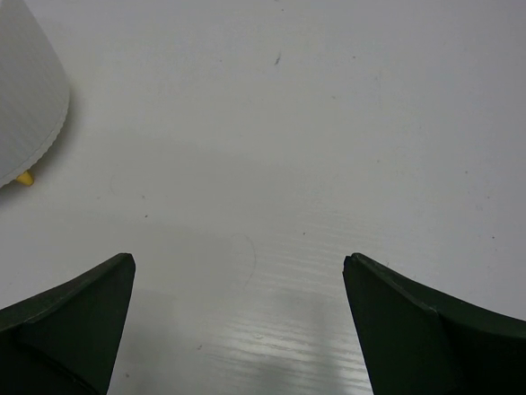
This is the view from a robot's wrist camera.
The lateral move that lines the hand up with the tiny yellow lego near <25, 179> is 0.144 m to the left.
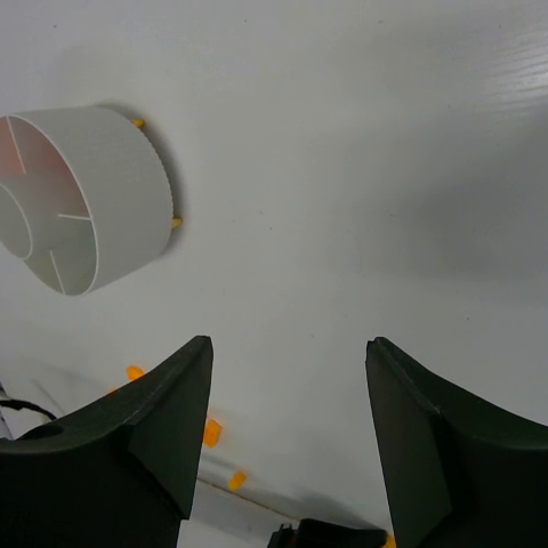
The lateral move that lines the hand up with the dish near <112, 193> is 0.129 m to the left.
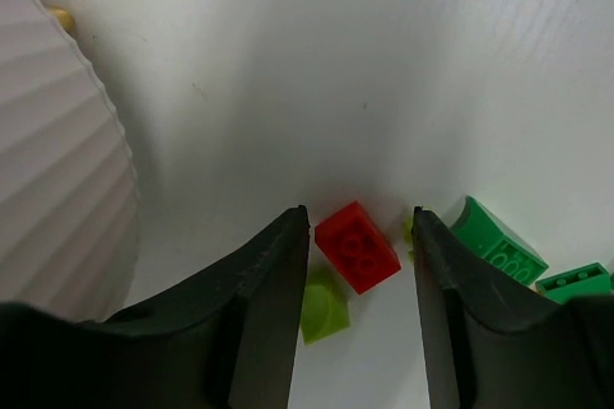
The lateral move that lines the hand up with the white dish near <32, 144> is 0.049 m to the left.
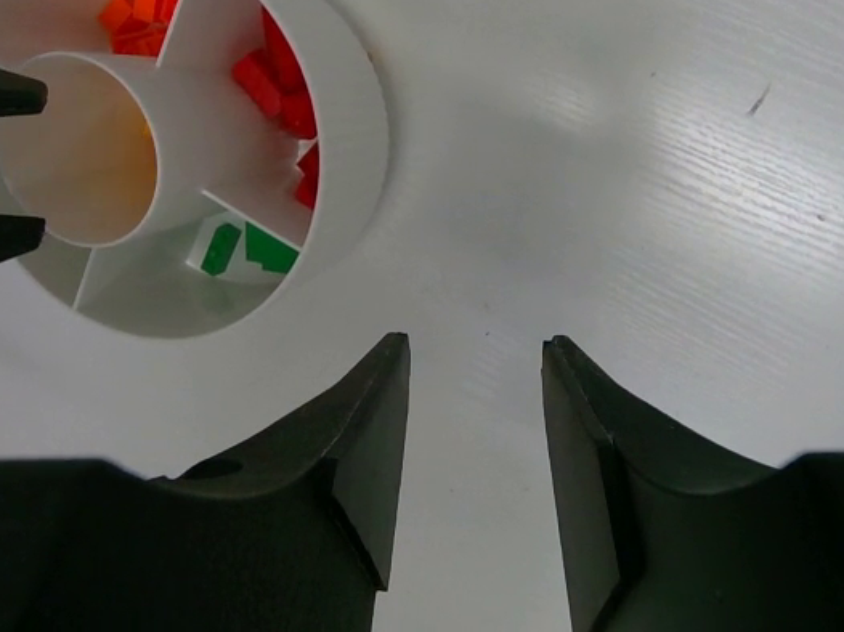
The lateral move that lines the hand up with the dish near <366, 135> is 0.043 m to the left.
